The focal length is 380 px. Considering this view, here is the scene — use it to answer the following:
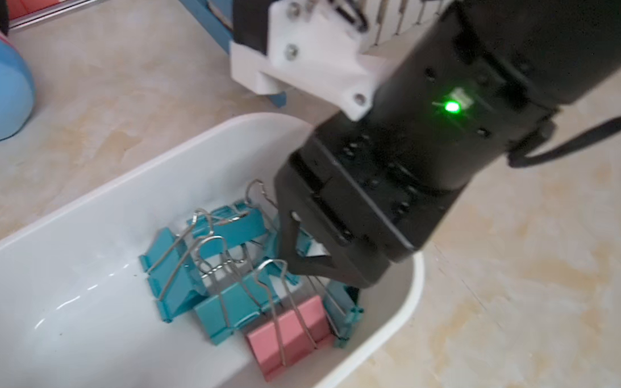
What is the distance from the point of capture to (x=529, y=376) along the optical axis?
0.819 feet

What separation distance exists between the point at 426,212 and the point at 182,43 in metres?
0.33

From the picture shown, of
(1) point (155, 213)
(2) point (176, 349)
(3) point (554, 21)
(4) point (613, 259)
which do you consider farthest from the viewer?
(4) point (613, 259)

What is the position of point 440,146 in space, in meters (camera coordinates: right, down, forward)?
(0.051, -0.017, 0.161)

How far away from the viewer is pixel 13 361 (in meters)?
0.21

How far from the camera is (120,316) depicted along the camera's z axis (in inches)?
9.32

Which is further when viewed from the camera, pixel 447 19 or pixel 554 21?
pixel 447 19

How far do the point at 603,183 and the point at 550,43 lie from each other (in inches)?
10.99

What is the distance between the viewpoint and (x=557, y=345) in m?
0.26

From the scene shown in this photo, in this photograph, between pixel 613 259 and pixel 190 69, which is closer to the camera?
pixel 613 259

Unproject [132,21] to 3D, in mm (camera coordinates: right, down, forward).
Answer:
(-195, -173, 416)

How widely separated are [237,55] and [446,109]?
0.385ft

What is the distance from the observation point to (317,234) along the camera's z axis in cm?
18.7

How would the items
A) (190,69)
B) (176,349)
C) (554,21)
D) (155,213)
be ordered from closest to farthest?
1. (554,21)
2. (176,349)
3. (155,213)
4. (190,69)

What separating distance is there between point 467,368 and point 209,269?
0.18 metres

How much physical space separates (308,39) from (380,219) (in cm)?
9.5

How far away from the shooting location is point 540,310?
27.7cm

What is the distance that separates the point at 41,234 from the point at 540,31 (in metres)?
0.24

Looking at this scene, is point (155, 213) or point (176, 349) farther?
point (155, 213)

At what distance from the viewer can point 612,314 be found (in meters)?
0.28

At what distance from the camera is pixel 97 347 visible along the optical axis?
0.736ft

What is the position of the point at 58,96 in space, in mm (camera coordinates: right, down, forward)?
(-236, -85, 345)

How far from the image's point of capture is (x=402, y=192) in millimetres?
172
